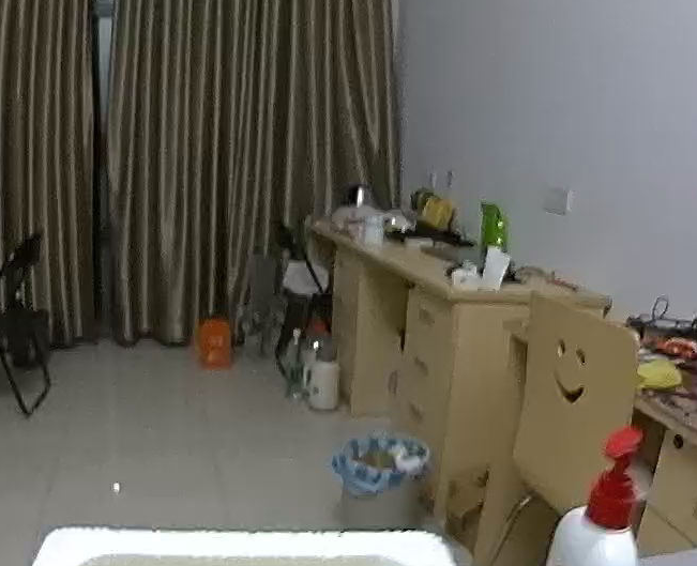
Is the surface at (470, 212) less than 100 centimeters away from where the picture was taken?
Nope.
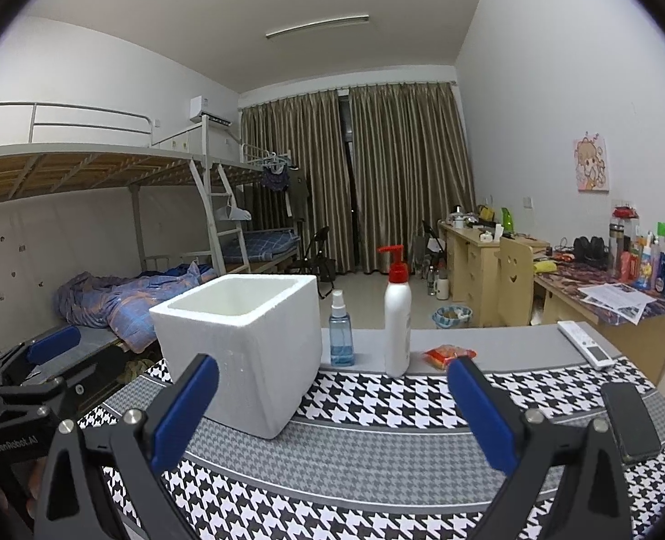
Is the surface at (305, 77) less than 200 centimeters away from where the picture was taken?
Nope.
